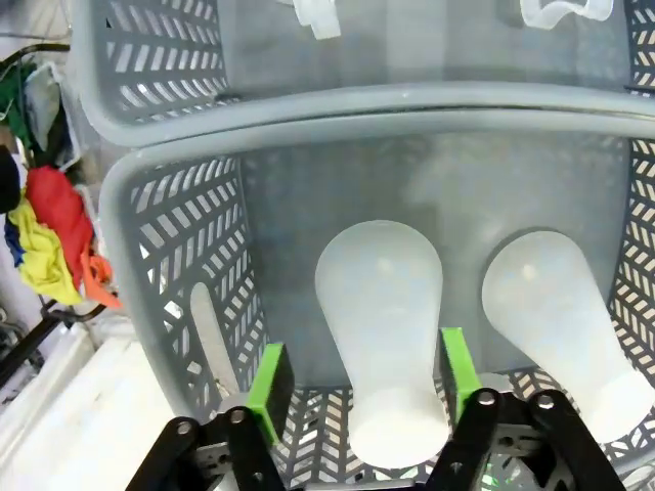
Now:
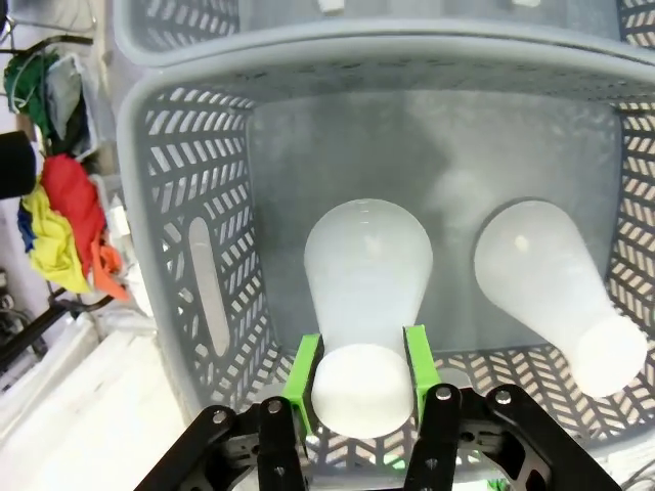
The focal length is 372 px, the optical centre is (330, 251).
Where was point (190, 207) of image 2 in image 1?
[189, 275]
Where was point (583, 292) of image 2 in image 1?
[594, 338]
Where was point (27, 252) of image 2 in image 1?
[16, 266]
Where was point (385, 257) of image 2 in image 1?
[397, 315]
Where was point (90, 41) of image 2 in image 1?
[67, 47]
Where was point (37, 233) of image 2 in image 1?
[25, 248]
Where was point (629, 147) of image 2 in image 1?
[638, 171]
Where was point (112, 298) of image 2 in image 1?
[104, 306]
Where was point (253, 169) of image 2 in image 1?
[248, 207]
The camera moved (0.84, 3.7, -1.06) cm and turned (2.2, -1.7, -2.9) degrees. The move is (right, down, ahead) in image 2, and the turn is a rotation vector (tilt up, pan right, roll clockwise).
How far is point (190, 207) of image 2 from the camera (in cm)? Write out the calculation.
In image 1: (189, 275)
Lens distortion: too large to triangulate
Depth by eye ≈ 18.1 cm
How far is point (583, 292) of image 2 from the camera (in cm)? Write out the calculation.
In image 1: (594, 338)
Lens distortion: too large to triangulate
Depth by eye ≈ 15.9 cm
